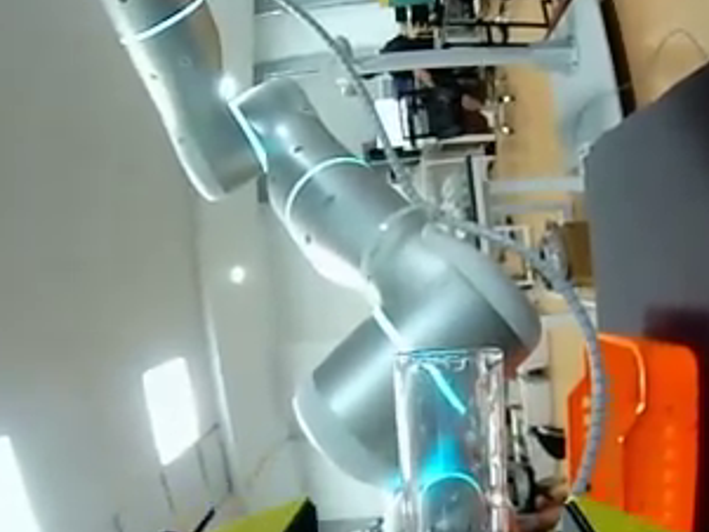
Looking through the camera, the spot at [248, 78] is about 5.3 m away.
The distance from the camera to the spot at [653, 71] comes out to 1.6 m.
The spot at [93, 486] lies at a distance from the spot at [597, 60] of about 3.1 m.
